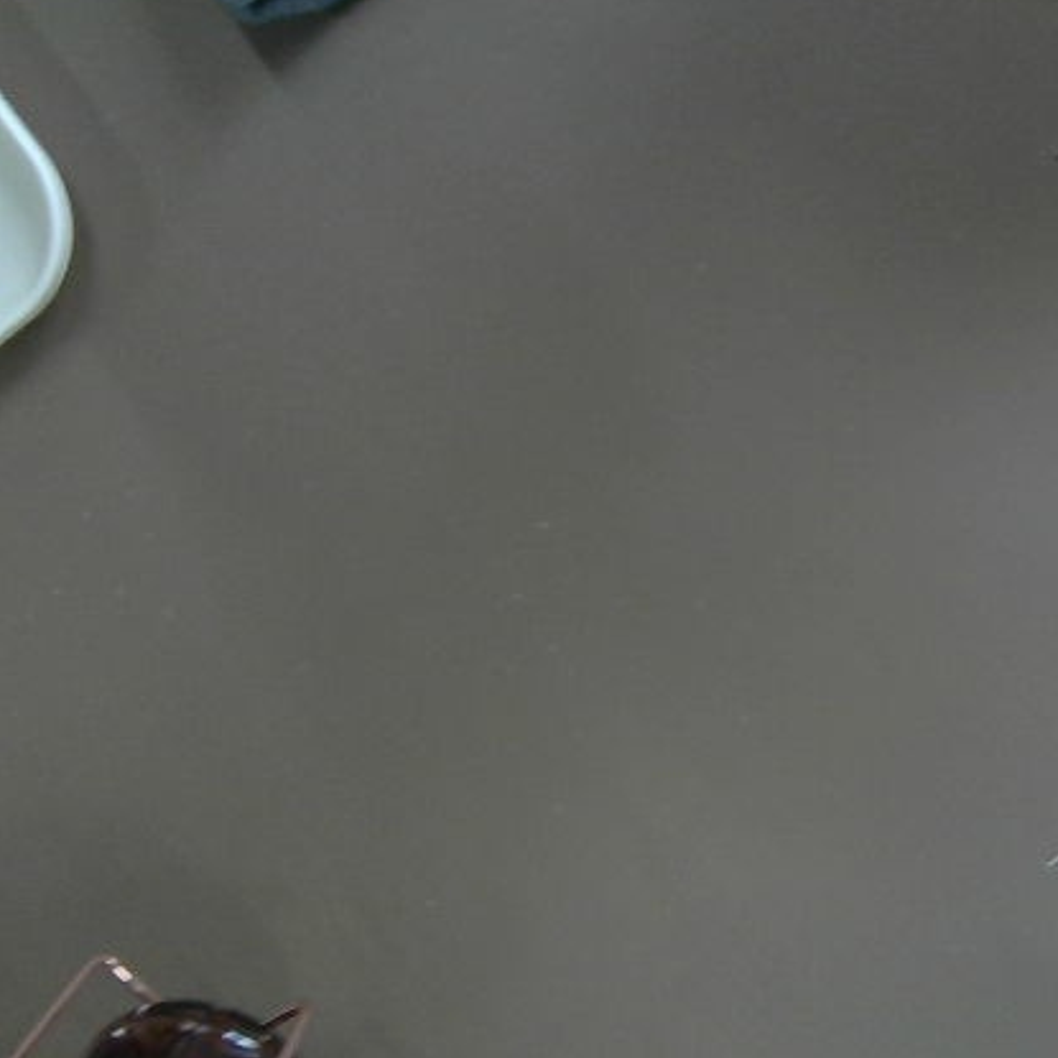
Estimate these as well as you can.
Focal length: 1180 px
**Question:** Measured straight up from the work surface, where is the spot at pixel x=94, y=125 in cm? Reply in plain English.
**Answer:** It's 0.0cm up.

